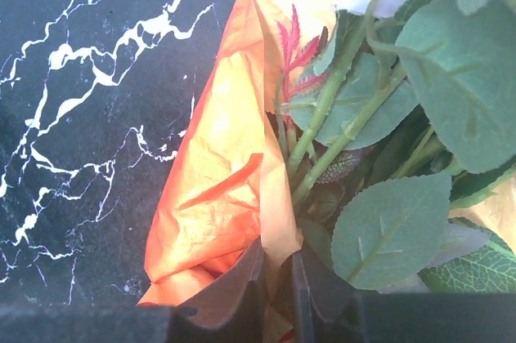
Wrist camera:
Does the orange wrapping paper at (224,203) lie within 4 centimetres of the gripper's aim line?
(1) No
(2) Yes
-> 2
Image-frame direction for moving the green leaf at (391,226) into line with the gripper: left or right?
(1) right
(2) left
-> 2
